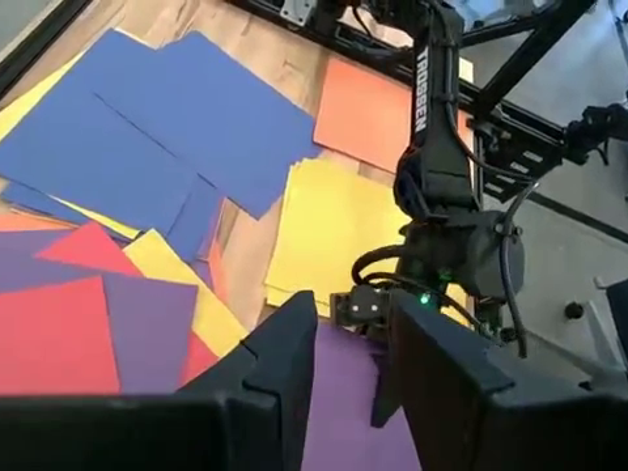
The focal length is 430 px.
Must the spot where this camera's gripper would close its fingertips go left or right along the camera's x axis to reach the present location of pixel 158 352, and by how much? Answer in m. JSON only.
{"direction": "left", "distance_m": 0.183}

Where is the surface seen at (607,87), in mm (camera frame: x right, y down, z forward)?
(2009, -1015, 2868)

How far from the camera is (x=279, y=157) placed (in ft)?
2.162

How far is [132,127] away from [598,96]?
10.278 ft

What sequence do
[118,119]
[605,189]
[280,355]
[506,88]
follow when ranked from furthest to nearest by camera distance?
1. [605,189]
2. [506,88]
3. [118,119]
4. [280,355]

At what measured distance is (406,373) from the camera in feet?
0.296

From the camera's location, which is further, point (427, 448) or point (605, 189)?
point (605, 189)

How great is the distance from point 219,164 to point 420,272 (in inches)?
13.34

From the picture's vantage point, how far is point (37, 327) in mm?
438

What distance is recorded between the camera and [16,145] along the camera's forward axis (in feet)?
1.720

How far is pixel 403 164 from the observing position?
0.455m

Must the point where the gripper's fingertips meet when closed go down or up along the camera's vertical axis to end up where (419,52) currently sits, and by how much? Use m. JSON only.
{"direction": "up", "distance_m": 0.223}

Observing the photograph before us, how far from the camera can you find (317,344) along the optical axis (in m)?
0.537

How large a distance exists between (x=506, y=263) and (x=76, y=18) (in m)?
0.706

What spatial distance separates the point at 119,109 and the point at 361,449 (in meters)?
0.555

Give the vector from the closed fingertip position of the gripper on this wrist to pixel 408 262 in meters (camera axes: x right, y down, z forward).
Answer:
(0.088, 0.008, 0.330)

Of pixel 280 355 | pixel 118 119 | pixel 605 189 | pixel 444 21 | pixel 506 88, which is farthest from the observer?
pixel 605 189

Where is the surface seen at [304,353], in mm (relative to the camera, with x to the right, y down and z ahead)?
(-2, 22, 78)

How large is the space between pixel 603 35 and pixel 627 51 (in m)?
0.212

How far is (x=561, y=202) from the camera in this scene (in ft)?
7.042

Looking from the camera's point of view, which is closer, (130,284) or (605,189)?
(130,284)

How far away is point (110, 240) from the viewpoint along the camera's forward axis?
0.507 m

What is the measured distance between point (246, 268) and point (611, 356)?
1658 millimetres

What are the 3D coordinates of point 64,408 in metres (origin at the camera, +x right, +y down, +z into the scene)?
(-0.021, 0.014, 0.034)

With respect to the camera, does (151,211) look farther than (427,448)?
Yes

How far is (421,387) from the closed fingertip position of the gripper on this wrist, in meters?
0.031

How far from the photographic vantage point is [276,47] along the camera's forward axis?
0.781 metres
